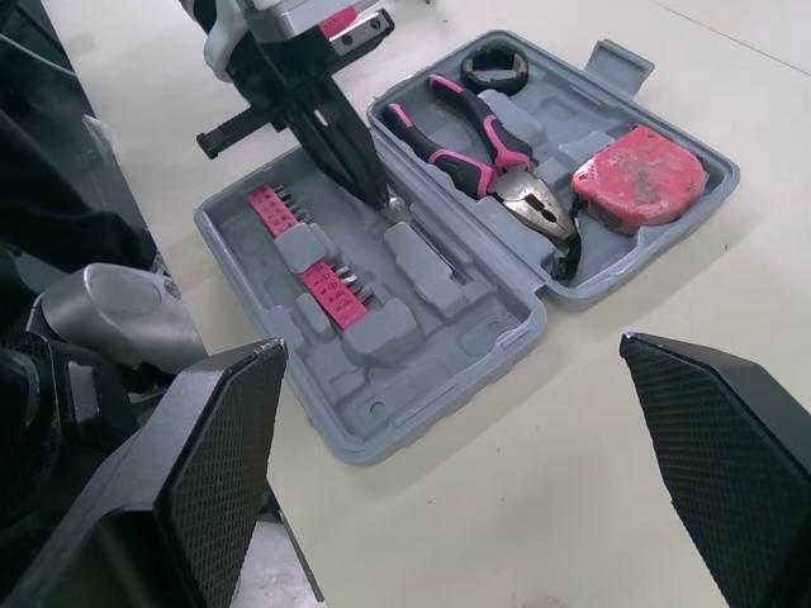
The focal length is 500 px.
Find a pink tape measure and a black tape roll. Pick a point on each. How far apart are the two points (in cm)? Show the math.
Pink tape measure: at (648, 170), depth ≈ 26.2 cm
Black tape roll: at (493, 65), depth ≈ 34.6 cm
Offset across the image ≈ 11.7 cm
Depth offset = 34.6 - 26.2 = 8.4 cm
Total distance = √(offset across the image² + depth offset²) = √(11.7² + 8.4²) = 14.4 cm
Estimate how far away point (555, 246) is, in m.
0.27
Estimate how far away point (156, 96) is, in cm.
42.1
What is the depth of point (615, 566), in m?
0.20
